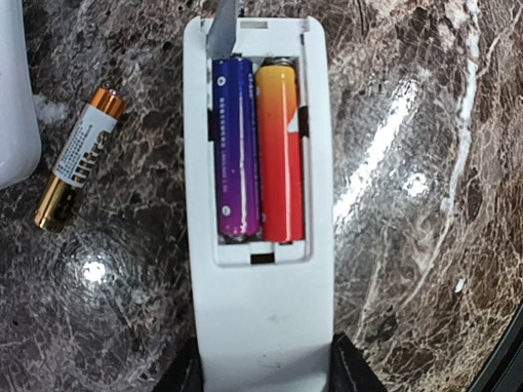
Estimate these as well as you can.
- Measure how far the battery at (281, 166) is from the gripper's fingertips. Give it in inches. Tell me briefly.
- 2.2 inches, roughly.
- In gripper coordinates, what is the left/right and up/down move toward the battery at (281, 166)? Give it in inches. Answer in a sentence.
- It's 0.1 inches to the right and 2.1 inches up in the gripper's frame.
